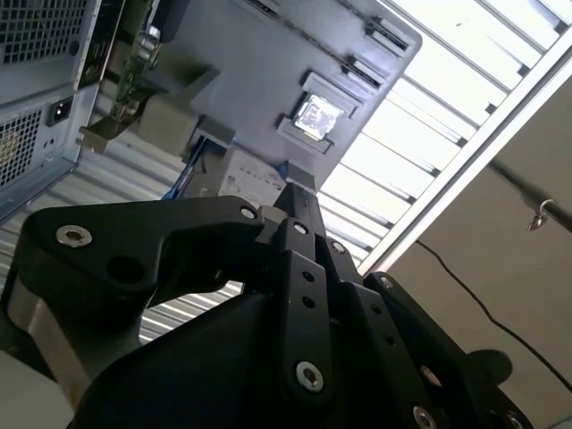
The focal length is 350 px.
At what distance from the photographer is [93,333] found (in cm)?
6.7

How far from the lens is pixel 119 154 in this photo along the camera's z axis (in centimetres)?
37.0

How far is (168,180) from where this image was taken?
1.267 ft

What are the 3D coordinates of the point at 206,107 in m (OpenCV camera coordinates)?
(-0.076, -0.102, 0.337)

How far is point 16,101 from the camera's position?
21.9 cm

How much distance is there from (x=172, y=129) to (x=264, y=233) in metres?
0.124

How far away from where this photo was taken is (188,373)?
60 millimetres

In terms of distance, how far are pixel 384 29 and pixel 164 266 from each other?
0.909 feet

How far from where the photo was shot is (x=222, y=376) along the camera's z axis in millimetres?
63

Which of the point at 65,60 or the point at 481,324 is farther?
the point at 481,324

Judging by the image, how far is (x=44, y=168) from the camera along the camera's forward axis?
330 millimetres

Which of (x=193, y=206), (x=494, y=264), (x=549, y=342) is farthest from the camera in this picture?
(x=549, y=342)

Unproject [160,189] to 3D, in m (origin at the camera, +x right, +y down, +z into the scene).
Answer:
(-0.139, -0.027, 0.392)

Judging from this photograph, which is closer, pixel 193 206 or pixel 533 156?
pixel 193 206

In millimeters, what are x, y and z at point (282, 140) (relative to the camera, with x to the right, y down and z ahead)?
(-3, -73, 353)

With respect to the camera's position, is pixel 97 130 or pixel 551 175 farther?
pixel 551 175

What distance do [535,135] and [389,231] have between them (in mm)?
1043

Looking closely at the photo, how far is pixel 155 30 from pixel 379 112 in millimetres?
211

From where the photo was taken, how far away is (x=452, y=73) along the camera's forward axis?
0.327 m

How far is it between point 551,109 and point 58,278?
140.3 cm

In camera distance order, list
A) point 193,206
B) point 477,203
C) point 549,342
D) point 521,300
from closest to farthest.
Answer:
1. point 193,206
2. point 477,203
3. point 521,300
4. point 549,342

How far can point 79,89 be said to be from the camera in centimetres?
28.5

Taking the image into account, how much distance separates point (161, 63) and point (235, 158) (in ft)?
0.353
